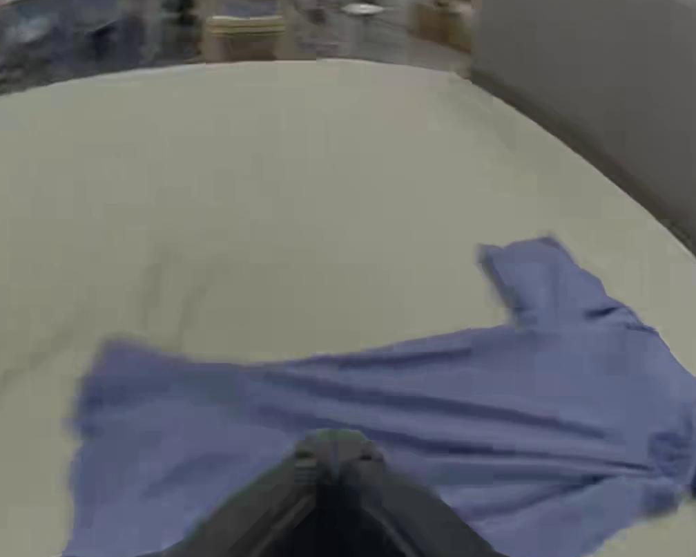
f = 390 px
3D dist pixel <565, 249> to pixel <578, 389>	11.0 inches
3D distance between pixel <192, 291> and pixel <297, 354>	5.7 inches
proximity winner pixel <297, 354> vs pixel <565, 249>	pixel <297, 354>
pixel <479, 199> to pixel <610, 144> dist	21.2 inches
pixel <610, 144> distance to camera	33.4 inches
